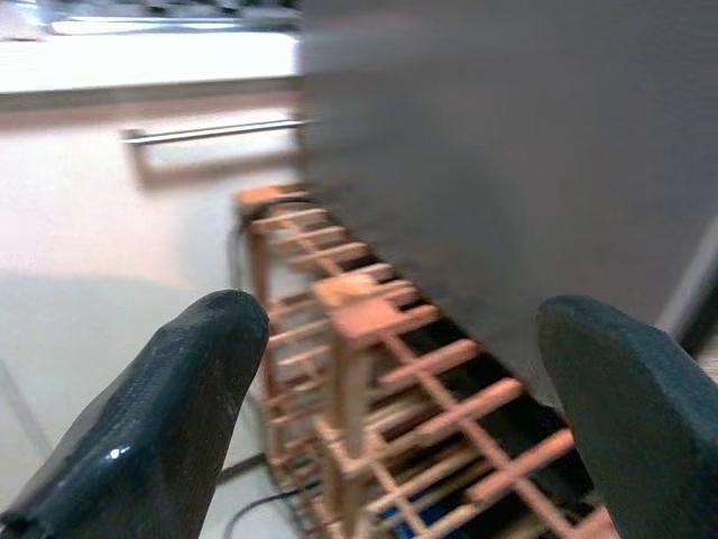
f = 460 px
(1) Let me know the depth of the point at [471, 294].
A) 13.5 in B) 29.0 in
Solution: A
(2) Say the depth of the point at [246, 66].
A) 29.9 in B) 18.8 in C) 75.4 in D) 47.4 in
Solution: B
(3) 20 in: is the point at [506, 325] farther than that from the camera?
A) No B) Yes
Solution: A
